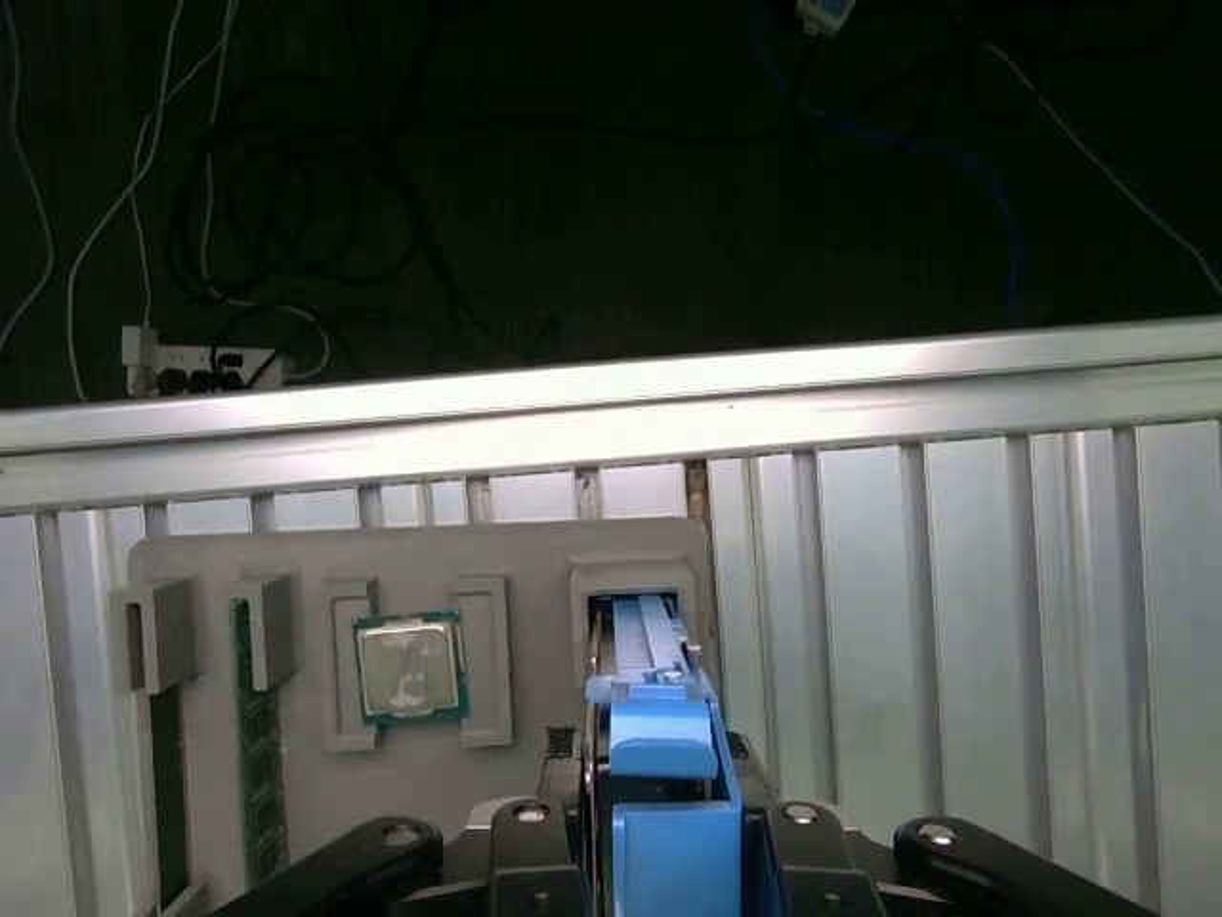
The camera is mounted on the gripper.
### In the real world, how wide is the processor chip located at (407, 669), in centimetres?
Roughly 3.6 cm.

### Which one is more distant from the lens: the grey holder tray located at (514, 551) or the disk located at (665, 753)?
That's the grey holder tray.

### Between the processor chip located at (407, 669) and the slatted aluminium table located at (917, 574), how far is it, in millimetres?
roughly 187 mm

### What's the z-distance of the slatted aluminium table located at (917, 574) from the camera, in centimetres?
Approximately 27.9 cm.

